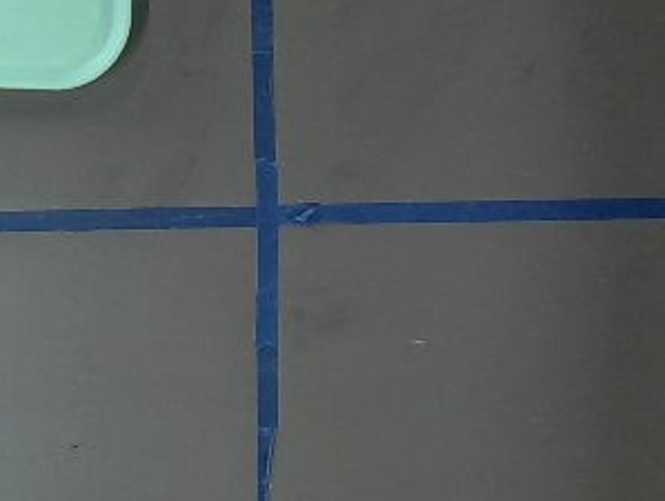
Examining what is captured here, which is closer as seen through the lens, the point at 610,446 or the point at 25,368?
the point at 25,368

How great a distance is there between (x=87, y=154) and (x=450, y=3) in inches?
7.24

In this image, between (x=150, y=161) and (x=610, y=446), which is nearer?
(x=150, y=161)

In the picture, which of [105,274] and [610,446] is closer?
[105,274]

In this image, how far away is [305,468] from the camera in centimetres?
50.7

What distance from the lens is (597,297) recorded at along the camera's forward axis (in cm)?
51.8

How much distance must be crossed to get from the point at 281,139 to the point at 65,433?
17.5 centimetres

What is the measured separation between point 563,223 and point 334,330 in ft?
0.396

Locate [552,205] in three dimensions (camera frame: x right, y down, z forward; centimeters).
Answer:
(10.4, -2.1, 51.0)

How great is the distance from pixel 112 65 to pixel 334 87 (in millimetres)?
105

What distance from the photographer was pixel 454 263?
0.506 m

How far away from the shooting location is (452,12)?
1.615ft

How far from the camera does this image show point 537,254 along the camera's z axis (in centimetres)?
51.1

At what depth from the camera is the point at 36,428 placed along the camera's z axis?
48.6 centimetres

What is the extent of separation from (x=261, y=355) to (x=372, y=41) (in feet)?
0.517

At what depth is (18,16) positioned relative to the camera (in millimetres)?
461

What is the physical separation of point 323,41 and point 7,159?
158mm

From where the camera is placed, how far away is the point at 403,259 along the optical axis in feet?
1.648

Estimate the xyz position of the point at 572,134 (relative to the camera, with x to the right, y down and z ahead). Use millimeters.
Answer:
(113, -55, 507)

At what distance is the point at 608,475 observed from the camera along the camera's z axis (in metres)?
0.529

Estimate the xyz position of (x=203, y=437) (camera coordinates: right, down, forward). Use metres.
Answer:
(-0.062, 0.090, 0.498)
